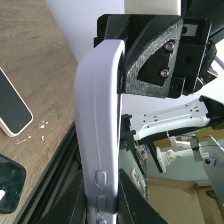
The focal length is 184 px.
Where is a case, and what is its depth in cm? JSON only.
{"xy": [98, 140], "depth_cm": 5.9}
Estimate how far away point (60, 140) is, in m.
0.46
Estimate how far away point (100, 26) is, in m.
0.17
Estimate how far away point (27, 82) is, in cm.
41.7
